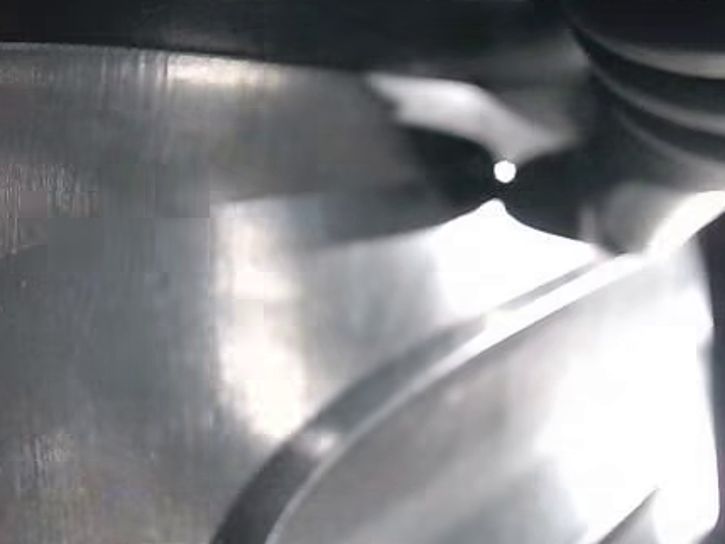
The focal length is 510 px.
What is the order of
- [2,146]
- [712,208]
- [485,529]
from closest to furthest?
[2,146] < [712,208] < [485,529]

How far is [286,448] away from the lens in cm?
9.5

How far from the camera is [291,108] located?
0.087 meters

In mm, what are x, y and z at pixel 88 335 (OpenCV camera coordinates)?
(-43, 10, 77)

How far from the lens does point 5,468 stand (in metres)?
0.072

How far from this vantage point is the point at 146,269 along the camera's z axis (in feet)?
0.266

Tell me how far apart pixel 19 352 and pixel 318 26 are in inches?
2.61

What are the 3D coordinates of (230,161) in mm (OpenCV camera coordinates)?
(-22, -19, 85)

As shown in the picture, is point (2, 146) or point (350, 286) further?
point (350, 286)

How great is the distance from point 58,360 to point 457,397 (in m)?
0.080

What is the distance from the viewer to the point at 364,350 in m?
0.103

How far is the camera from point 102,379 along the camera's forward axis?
79 millimetres

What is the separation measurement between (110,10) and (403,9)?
1.67 inches

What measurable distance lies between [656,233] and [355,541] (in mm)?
85

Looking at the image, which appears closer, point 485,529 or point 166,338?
point 166,338

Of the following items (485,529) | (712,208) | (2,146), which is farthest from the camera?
(485,529)

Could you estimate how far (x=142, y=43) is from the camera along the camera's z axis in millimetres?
70

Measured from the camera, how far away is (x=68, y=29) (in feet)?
0.214

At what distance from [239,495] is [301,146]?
63mm

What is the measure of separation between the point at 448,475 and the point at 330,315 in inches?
1.91

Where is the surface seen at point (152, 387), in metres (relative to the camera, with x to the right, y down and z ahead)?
(-0.035, 0.019, 0.083)

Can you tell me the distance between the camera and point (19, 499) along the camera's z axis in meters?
0.072
